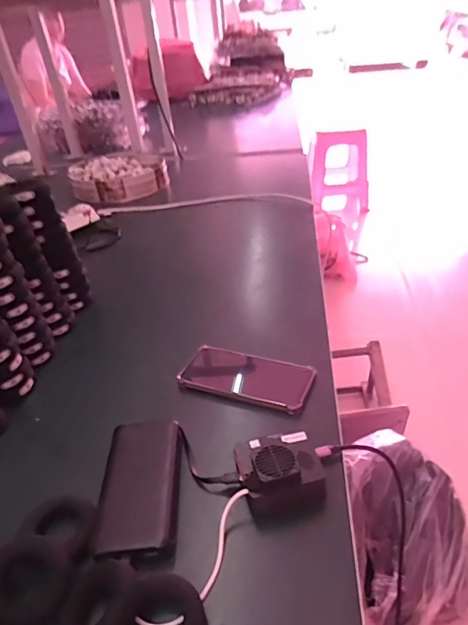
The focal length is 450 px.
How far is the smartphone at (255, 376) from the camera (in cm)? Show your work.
Opposite edges: (186, 364), (310, 394)
Physical size across the line of sight ≈ 16.6 cm
Size in the image = √((310 − 186)² + (394 − 364)²) = 128 px
Distance from the camera = focal length × physical size / size in the image = 450 × 16.6 / 128 = 58.4 cm
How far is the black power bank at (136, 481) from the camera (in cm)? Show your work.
Opposite edges: (142, 422), (133, 556)
Physical size across the line of sight ≈ 13.6 cm
Size in the image = √((142 − 133)² + (556 − 422)²) = 134 px
Distance from the camera = focal length × physical size / size in the image = 450 × 13.6 / 134 = 45.7 cm
